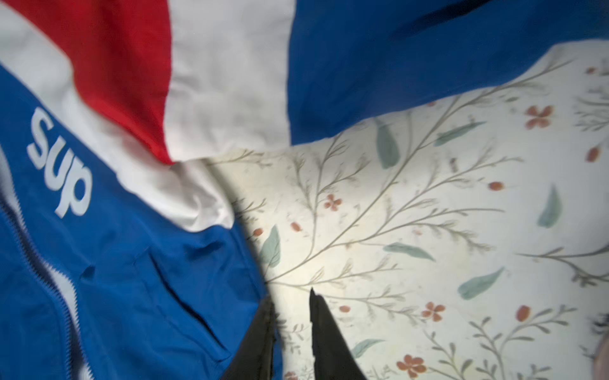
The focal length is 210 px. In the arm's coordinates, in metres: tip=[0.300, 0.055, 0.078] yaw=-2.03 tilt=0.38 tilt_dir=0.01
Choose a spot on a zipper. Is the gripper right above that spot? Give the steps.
Zipper: at (54, 280)
Spot straight below the gripper: (314, 247)
Gap right in the image ≈ -0.252 m
Gap up in the image ≈ -0.048 m
Image right, in the arm's axes = (cos(yaw), sin(yaw)) = (cos(-2.03), sin(-2.03)) = (-0.443, -0.896)
Image up, in the arm's axes = (-sin(yaw), cos(yaw)) = (0.896, -0.443)
Move = gap right * image right + gap up * image up = -0.252 * (-0.443, -0.896) + (-0.048) * (0.896, -0.443) = (0.069, 0.247) m
New position = tip + move = (0.300, 0.055) + (0.069, 0.247) = (0.369, 0.302) m
Distance to move = sqrt(0.069^2 + 0.247^2) = 0.256 m
Lined up (within 0.02 m)? 0.256 >= 0.02, so no
